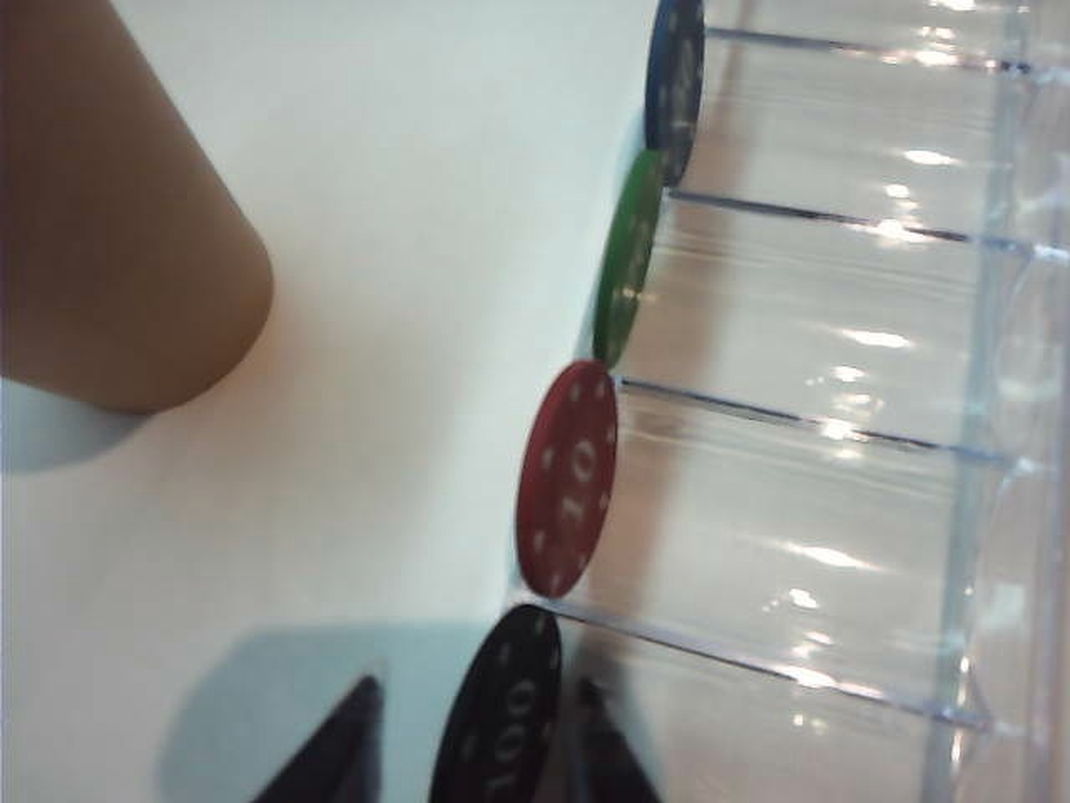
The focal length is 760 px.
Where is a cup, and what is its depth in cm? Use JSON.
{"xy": [117, 250], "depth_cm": 11.8}
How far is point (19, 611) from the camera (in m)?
0.147
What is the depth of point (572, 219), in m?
0.163
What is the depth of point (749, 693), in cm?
12.7
